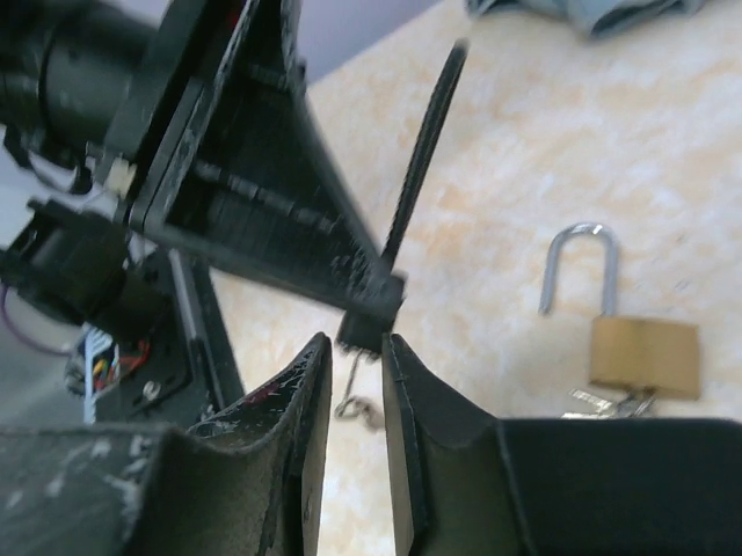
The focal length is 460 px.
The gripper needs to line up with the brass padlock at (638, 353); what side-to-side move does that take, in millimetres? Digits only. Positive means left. -162
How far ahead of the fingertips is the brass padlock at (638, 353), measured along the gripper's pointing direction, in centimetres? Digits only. 5.8
